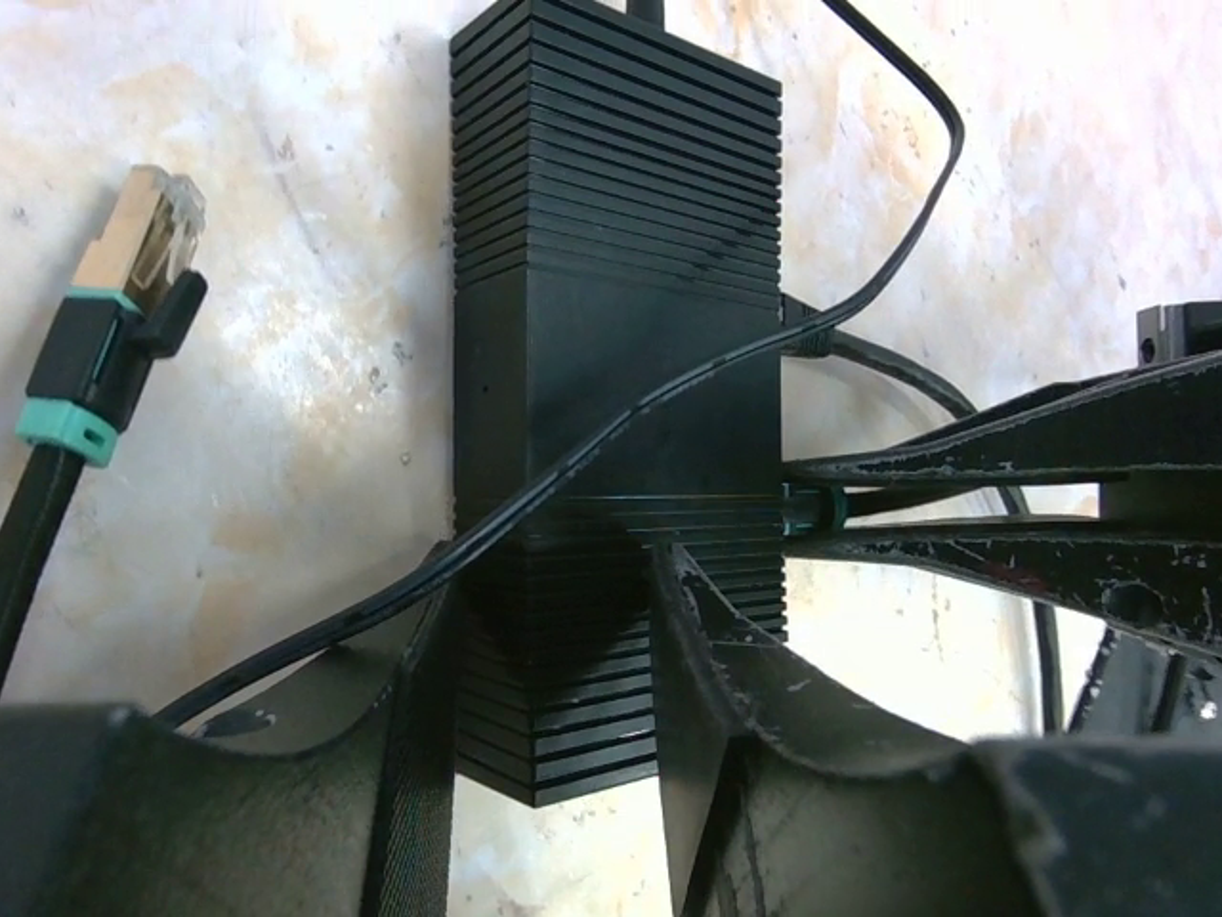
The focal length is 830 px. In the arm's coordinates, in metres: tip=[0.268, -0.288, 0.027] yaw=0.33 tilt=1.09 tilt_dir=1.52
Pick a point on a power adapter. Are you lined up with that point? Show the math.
Power adapter: at (613, 138)
Where the gripper would land if lowered vertically: (563, 565)
Error right in the image ≈ 0.002 m
Error up in the image ≈ 0.077 m
Image right, in the arm's axes = (cos(yaw), sin(yaw)) = (cos(0.33), sin(0.33)) = (0.946, 0.324)
Image up, in the arm's axes = (-sin(yaw), cos(yaw)) = (-0.324, 0.946)
Move = error right × image right + error up × image up = 0.002 × (0.946, 0.324) + 0.077 × (-0.324, 0.946) = (-0.023, 0.073) m
Target = tip + move = (0.268, -0.288) + (-0.023, 0.073) = (0.245, -0.215) m
Distance to move = √((-0.023)² + 0.073²) = 0.077 m
Lined up (within 0.02 m)? 0.077 ≥ 0.02, so no
